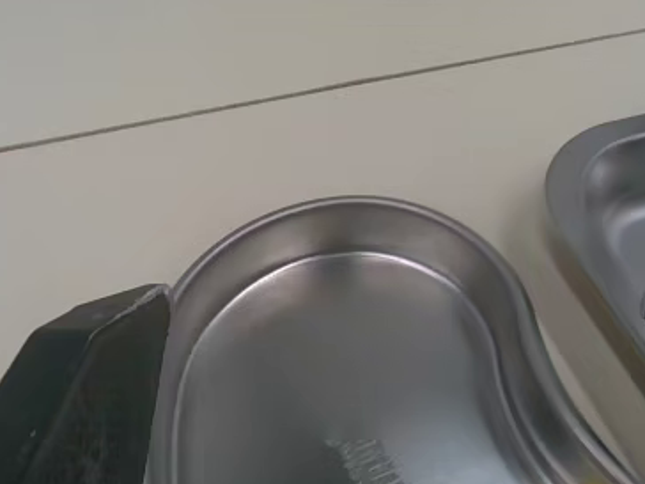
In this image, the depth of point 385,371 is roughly 7.8in.
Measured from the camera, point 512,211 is 9.5in away.
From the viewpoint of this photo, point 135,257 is 9.1in away.
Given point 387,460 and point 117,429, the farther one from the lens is point 387,460.
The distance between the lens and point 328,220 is 8.7in.
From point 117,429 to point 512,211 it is 7.4in.
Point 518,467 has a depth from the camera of 6.9in.
